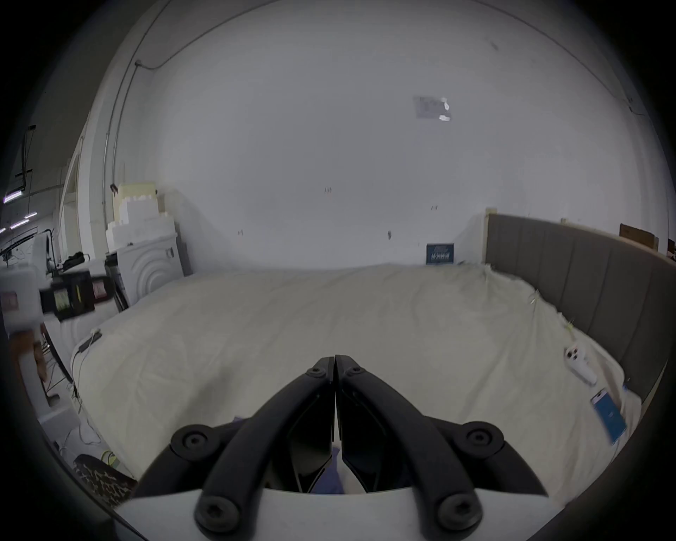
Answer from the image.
Where along the depth axis is the point at (315, 207), counting from the camera (cm)? A rough figure will do. Digits only.
Answer: 113
Of the two, the point at (506, 270) and the point at (417, 172), which one is farther back?
Answer: point at (417, 172)
In this picture, how far from the camera is the point at (275, 124) (cm)? A rough figure will do. Digits only.
Answer: 100
